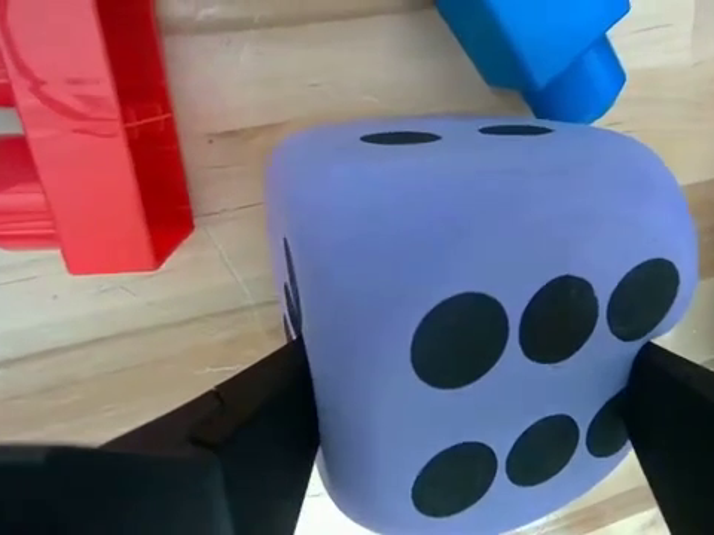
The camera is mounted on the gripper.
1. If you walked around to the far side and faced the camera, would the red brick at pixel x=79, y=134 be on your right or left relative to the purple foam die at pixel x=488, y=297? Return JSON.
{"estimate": "right"}
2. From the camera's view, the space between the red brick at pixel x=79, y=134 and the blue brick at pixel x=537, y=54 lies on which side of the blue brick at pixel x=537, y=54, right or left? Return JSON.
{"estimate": "left"}
